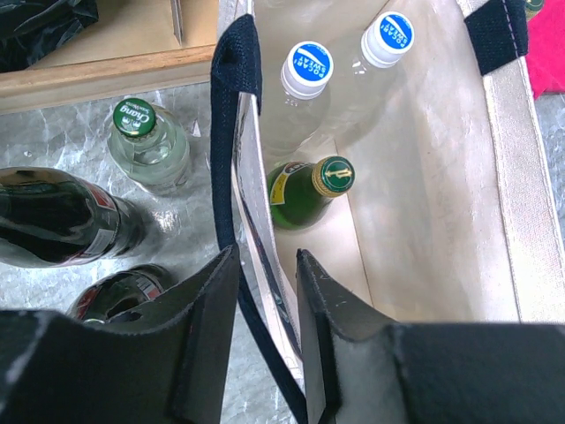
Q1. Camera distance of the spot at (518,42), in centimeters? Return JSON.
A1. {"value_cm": 18.6}

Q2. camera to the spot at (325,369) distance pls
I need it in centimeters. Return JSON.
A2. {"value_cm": 6.3}

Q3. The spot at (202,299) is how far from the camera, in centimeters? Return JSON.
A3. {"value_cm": 9.0}

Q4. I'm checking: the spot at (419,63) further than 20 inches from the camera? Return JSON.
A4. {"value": false}

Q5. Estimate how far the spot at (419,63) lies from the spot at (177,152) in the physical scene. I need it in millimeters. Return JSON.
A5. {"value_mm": 204}

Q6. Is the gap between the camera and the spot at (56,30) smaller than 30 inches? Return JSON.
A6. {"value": true}

